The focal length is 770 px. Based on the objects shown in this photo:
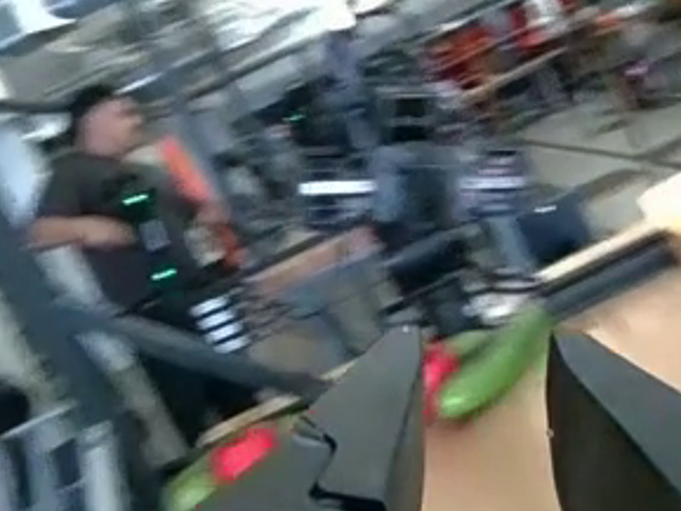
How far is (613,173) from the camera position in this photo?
3711mm

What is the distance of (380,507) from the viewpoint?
59mm

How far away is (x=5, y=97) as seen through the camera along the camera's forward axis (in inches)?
158.69

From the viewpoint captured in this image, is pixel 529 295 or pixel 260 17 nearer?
pixel 529 295

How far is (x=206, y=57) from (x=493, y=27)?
1663mm

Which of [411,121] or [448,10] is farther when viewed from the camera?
[448,10]

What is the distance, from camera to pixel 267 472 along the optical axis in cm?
6.5

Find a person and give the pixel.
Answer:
(116, 182)

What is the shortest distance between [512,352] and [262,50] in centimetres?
358.4

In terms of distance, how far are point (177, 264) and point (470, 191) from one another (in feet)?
6.591

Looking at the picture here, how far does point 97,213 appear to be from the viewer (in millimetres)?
2439

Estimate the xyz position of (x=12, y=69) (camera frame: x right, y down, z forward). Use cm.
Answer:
(-168.1, -96.9, 410.9)

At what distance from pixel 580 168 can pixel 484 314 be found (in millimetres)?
3476

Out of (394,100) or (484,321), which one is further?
(484,321)

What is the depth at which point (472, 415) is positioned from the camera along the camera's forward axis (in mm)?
623

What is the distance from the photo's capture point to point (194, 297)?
99.91 inches

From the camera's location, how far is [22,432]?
36.01 inches

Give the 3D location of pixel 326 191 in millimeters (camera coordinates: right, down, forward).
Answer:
(-9, -50, 600)
